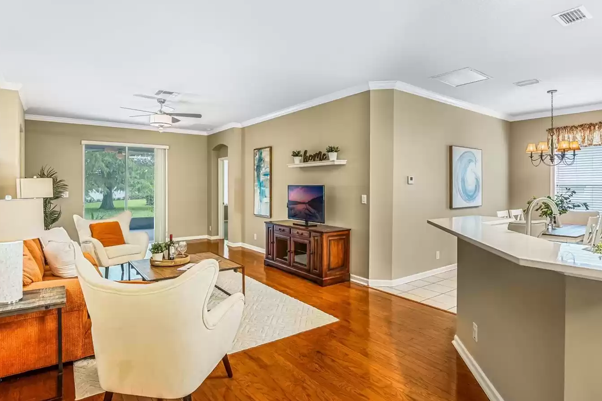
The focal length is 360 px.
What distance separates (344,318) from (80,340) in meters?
2.33

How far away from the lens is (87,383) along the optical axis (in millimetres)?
2505

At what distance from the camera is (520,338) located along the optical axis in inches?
78.4

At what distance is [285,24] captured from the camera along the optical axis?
116 inches

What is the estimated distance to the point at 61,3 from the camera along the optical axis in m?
2.59

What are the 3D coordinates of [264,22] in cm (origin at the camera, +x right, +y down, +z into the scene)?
(-30, -146, 291)

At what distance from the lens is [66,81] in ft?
14.9

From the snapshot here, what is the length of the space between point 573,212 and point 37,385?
7.45 metres

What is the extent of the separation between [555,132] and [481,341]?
5.37m

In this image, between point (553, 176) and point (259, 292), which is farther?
point (553, 176)

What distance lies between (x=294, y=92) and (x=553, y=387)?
437 cm

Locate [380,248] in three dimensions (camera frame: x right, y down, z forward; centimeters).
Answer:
(104, 62, 484)

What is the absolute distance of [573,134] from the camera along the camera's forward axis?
6.13 meters

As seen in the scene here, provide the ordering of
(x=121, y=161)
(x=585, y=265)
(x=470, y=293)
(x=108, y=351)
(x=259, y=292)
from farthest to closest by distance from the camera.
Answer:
(x=121, y=161) → (x=259, y=292) → (x=470, y=293) → (x=108, y=351) → (x=585, y=265)

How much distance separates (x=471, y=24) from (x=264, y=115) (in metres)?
4.33

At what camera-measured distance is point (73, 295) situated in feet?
8.83

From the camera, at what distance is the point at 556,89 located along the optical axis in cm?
495

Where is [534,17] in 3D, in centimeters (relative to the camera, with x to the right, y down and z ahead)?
(184, -145, 286)

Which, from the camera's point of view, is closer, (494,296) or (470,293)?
(494,296)

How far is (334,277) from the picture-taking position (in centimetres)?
499

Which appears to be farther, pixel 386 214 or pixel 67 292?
pixel 386 214

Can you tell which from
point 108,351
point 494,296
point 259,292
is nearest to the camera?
point 108,351

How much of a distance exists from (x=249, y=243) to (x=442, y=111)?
437 centimetres
